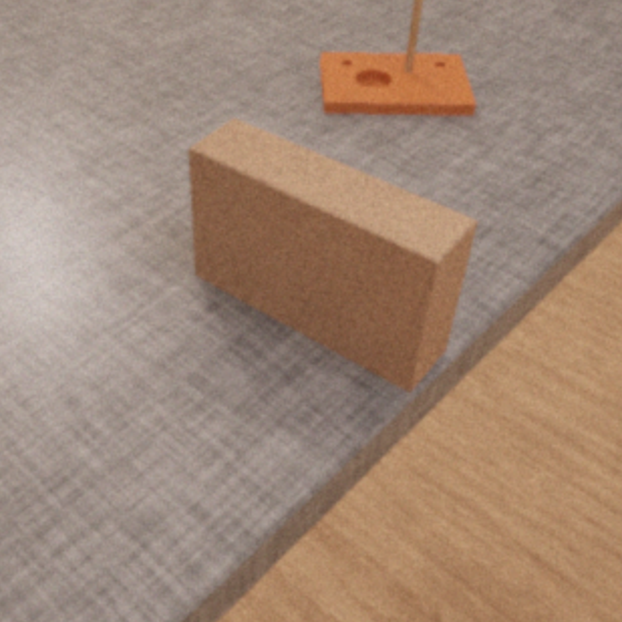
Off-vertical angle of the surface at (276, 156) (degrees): 90
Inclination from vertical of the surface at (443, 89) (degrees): 90
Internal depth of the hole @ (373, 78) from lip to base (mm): 7
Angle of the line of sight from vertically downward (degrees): 46
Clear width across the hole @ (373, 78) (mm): 24
